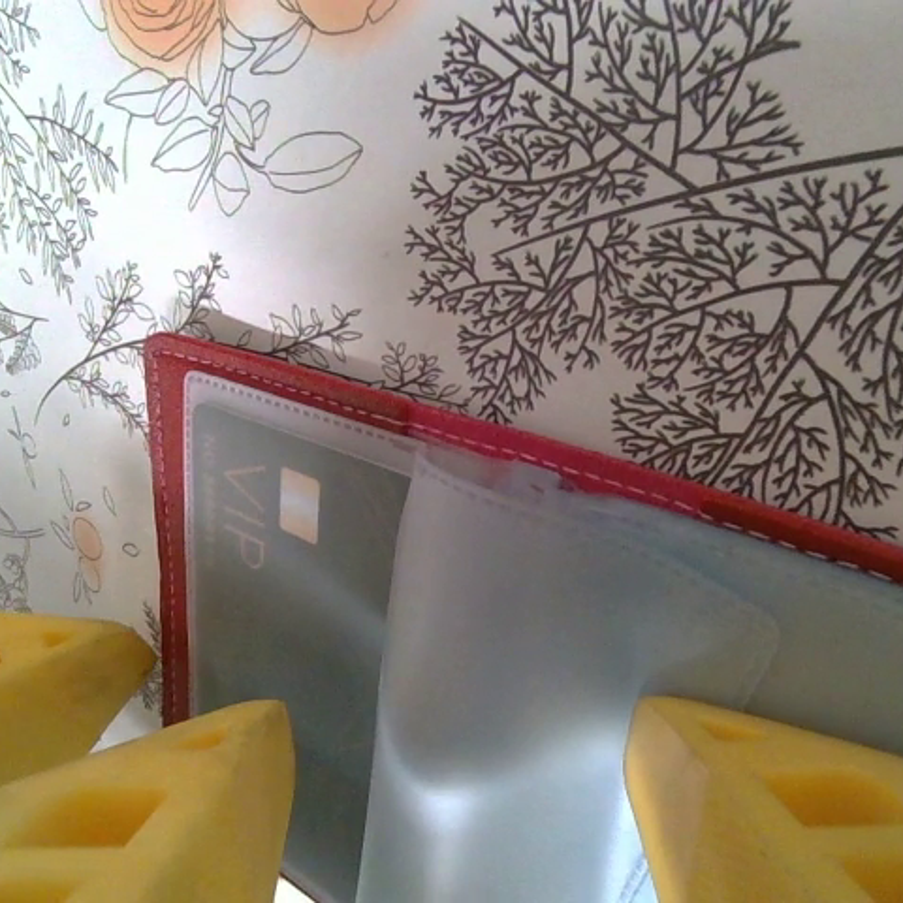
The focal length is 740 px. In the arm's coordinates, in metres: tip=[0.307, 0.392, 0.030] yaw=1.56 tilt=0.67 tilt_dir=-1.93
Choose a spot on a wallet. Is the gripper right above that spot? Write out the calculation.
Wallet: at (459, 593)
Going straight down, the gripper lands at: (504, 700)
Gap right in the image ≈ -0.006 m
Gap up in the image ≈ 0.015 m
Image right, in the arm's axes = (cos(yaw), sin(yaw)) = (cos(1.56), sin(1.56)) = (0.011, 1.000)
Image up, in the arm's axes = (-sin(yaw), cos(yaw)) = (-1.000, 0.011)
Move = gap right × image right + gap up × image up = -0.006 × (0.011, 1.000) + 0.015 × (-1.000, 0.011) = (-0.015, -0.006) m
New position = tip + move = (0.307, 0.392) + (-0.015, -0.006) = (0.292, 0.386) m
Length of the move = √((-0.015)² + (-0.006)²) = 0.016 m
Lined up (within 0.02 m)? 0.016 < 0.02, so yes
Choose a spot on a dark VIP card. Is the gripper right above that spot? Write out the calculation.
Dark VIP card: at (292, 516)
Going straight down, the gripper lands at: (504, 700)
Gap right in the image ≈ -0.040 m
Gap up in the image ≈ 0.020 m
Image right, in the arm's axes = (cos(yaw), sin(yaw)) = (cos(1.56), sin(1.56)) = (0.011, 1.000)
Image up, in the arm's axes = (-sin(yaw), cos(yaw)) = (-1.000, 0.011)
Move = gap right × image right + gap up × image up = -0.040 × (0.011, 1.000) + 0.020 × (-1.000, 0.011) = (-0.020, -0.040) m
New position = tip + move = (0.307, 0.392) + (-0.020, -0.040) = (0.287, 0.352) m
Length of the move = √((-0.020)² + (-0.040)²) = 0.045 m
Lined up (within 0.02 m)? 0.045 ≥ 0.02, so no
